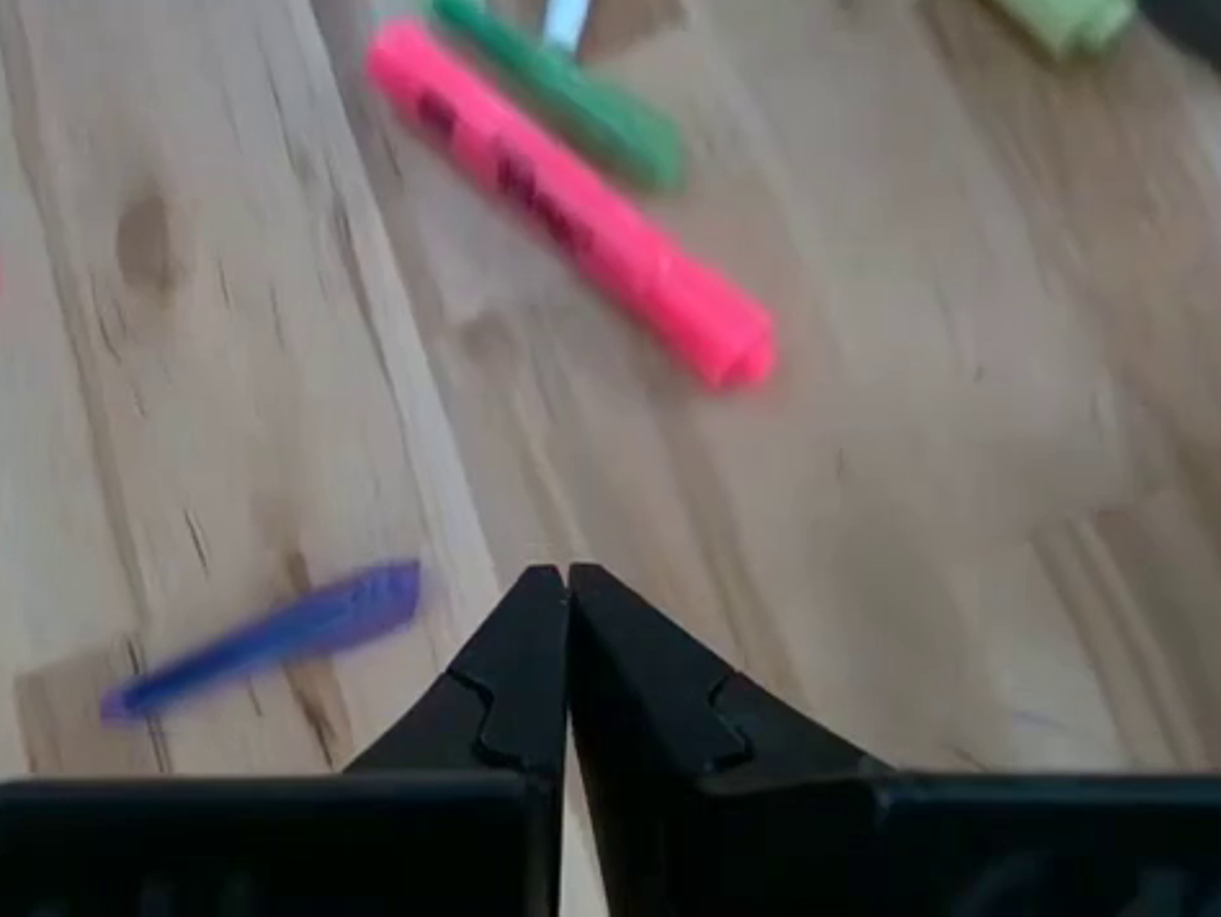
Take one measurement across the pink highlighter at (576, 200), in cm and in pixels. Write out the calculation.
Physical span ≈ 1.6 cm
Endpoints: (548, 232), (596, 178)
Span in the image = √((596 - 548)² + (232 - 178)²) = 72 px
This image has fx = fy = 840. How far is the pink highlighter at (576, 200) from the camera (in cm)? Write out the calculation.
Depth = focal length · physical span / span in the image = 840 · 1.6 / 72 = 18.7 cm
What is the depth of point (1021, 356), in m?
0.17
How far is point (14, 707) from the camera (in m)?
0.21
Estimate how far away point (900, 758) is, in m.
0.16
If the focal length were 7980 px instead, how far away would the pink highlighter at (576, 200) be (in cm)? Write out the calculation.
Depth = focal length · physical span / span in the image = 7980 · 1.6 / 72 = 177.3 cm
